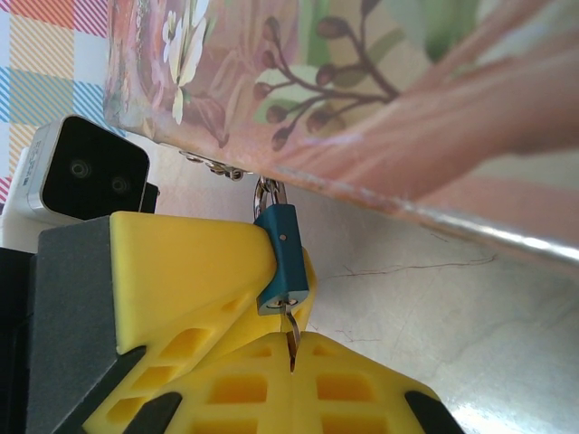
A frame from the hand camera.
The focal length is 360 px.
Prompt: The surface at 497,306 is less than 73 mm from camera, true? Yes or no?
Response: no

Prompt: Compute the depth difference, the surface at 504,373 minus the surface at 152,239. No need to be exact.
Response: 22 mm

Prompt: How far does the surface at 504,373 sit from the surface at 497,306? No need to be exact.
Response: 20 mm

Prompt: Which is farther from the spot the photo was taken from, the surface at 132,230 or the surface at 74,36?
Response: the surface at 74,36

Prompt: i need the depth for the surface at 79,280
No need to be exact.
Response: 84 mm

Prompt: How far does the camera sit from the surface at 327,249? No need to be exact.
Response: 169 mm

